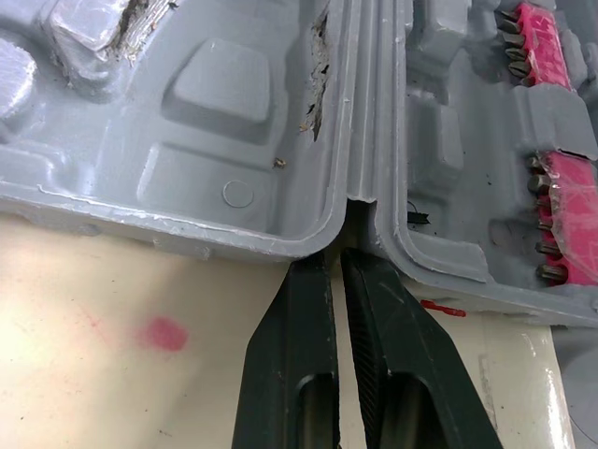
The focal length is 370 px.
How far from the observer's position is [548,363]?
0.376 ft

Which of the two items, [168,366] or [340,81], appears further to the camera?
[340,81]

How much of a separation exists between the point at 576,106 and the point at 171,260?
14.6cm

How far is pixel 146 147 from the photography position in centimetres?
9.4

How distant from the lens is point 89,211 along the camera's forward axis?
7.2cm

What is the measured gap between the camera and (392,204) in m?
0.089

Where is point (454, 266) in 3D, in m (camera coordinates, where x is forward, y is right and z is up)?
(0.088, 0.037, -0.010)

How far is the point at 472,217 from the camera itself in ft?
0.383

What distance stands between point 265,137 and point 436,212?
57 mm

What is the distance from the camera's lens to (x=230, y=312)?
87mm

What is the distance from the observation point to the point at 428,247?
0.289 feet

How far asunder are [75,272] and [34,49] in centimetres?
5.6

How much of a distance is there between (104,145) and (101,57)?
0.021 m

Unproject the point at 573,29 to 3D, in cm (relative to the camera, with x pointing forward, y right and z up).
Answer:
(16.6, 12.4, 8.9)

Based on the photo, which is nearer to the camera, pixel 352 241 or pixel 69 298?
pixel 69 298

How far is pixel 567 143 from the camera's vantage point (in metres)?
0.122

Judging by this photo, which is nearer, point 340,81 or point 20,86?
point 20,86

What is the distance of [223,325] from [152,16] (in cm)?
8.6

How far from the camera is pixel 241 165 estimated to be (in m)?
0.097

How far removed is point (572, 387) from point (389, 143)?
96 millimetres

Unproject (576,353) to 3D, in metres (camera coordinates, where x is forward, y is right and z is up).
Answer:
(0.113, 0.085, -0.040)
